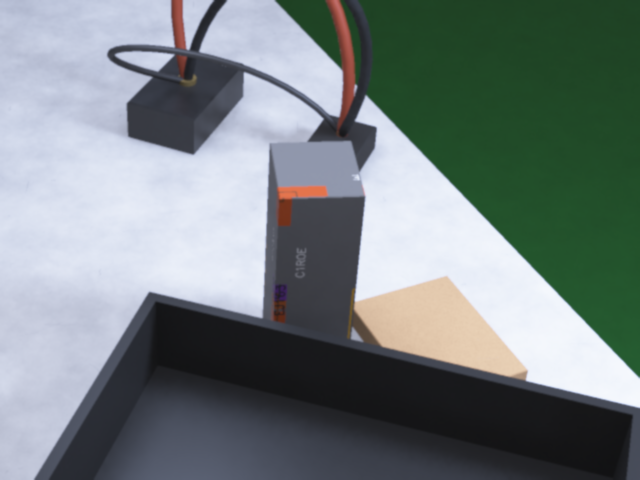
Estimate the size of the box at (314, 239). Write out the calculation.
Physical span ≈ 15.4 cm
Edge pixels: (311, 329), (318, 142)
Span in the image = √((318 − 311)² + (329 − 142)²) = 187 px
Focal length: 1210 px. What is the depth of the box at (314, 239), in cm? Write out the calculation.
Depth = focal length × physical span ÷ span in the image = 1210 × 15.4 ÷ 187 = 99.6 cm
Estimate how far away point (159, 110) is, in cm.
124.5
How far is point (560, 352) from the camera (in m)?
1.060
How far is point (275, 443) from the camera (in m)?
0.953
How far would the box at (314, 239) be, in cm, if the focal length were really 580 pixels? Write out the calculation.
Depth = focal length × physical span ÷ span in the image = 580 × 15.4 ÷ 187 = 47.8 cm
